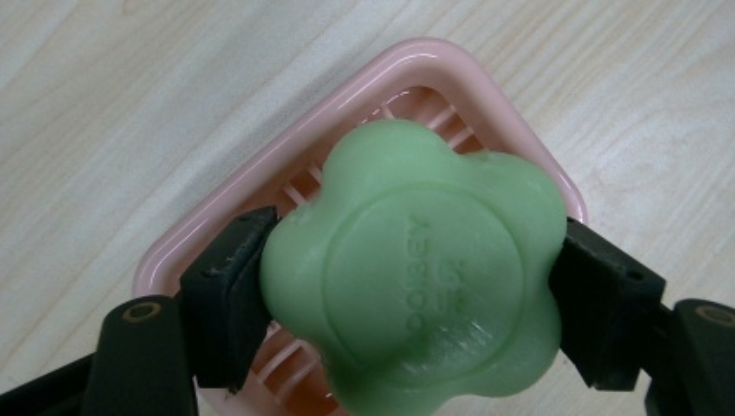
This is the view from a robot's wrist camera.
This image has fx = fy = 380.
The range from the camera to the spot at column 718, row 214 is 14.8 cm.
In camera coordinates, the green flower-shaped soap at column 416, row 274 has a depth of 6.9 cm.
The spot at column 456, row 356 is at a depth of 7.1 cm.
Along the camera's viewing axis, the spot at column 482, row 233 is 6.9 cm out.
The direct distance between the green flower-shaped soap at column 416, row 274 and the spot at column 456, row 356 works out to 1.8 cm.
Seen from the camera, the spot at column 179, row 61 lies at a depth of 13.3 cm.
